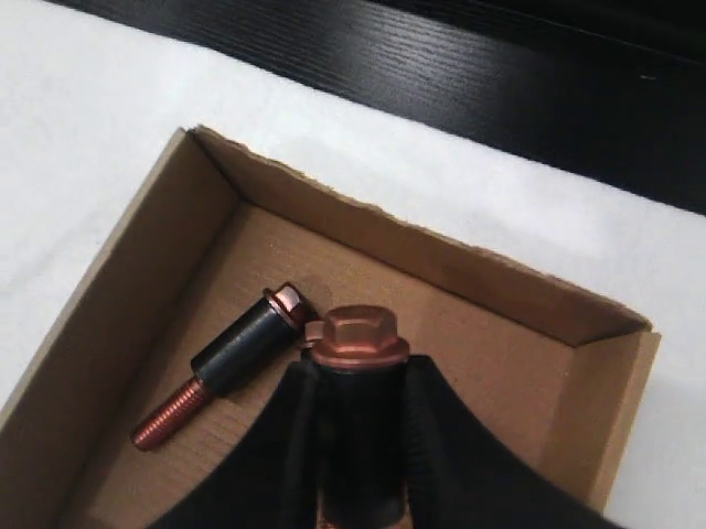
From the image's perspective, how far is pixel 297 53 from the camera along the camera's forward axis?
226mm

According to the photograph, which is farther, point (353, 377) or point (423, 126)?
point (423, 126)

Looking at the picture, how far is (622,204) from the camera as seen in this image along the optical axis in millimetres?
199

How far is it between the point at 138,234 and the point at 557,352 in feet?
0.46

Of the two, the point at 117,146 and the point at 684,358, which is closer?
the point at 684,358

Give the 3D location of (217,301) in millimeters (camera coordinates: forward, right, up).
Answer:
(198, -51, -22)

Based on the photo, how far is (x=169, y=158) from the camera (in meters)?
0.16

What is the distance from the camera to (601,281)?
192mm

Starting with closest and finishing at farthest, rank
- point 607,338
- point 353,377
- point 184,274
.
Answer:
point 353,377
point 607,338
point 184,274

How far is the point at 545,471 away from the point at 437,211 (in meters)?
0.09

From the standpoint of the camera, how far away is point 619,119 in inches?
8.20

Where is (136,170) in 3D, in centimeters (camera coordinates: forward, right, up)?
(21.6, -8.7, 2.8)

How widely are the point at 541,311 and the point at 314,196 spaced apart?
0.08m

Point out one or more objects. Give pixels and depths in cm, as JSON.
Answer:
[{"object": "cardboard box", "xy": [145, 274], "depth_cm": 17.4}]

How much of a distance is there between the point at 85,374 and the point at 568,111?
0.632 ft

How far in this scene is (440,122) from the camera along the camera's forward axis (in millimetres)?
213

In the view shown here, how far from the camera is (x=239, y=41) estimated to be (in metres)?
0.23

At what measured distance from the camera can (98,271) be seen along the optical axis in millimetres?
155
